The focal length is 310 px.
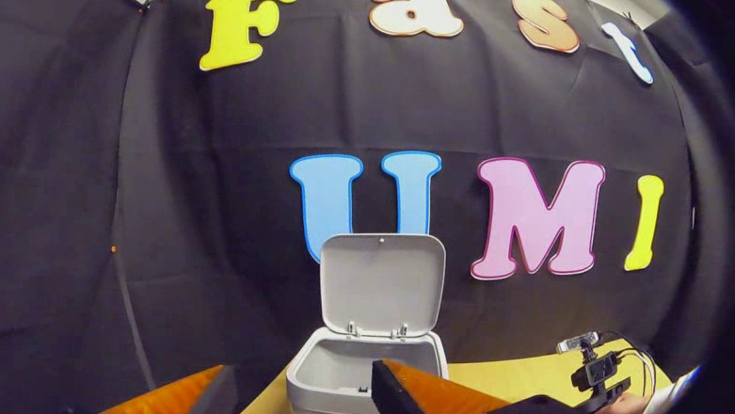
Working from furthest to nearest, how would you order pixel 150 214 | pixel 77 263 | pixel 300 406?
pixel 150 214, pixel 77 263, pixel 300 406

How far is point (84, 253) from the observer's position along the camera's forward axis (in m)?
0.470

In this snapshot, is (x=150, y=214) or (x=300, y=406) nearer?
(x=300, y=406)

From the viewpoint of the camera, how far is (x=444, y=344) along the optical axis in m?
0.742

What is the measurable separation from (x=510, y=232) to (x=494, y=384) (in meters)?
0.459

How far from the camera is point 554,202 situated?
0.638 m

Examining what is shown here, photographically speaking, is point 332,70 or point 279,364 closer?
point 332,70

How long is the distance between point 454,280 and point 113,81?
109.0 centimetres

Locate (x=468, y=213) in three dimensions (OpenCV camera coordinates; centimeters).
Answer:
(23.6, 1.4, 67.4)

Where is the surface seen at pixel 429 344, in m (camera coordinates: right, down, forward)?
(0.117, 0.259, 0.455)

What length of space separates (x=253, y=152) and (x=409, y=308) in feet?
1.776

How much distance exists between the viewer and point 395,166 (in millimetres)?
672

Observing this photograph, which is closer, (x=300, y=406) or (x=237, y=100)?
(x=300, y=406)

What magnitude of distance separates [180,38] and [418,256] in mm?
936

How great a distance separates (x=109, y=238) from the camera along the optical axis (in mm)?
549

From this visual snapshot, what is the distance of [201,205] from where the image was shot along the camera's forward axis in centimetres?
70.6

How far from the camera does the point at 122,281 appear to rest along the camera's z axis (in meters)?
0.570

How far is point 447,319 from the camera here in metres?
0.725

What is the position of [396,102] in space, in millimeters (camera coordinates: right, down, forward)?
(76, -270, 653)

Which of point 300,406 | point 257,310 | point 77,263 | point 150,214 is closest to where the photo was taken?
point 300,406

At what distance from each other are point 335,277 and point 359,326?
0.376 ft

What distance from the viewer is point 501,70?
2.004 ft

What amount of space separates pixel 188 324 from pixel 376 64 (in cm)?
93.0
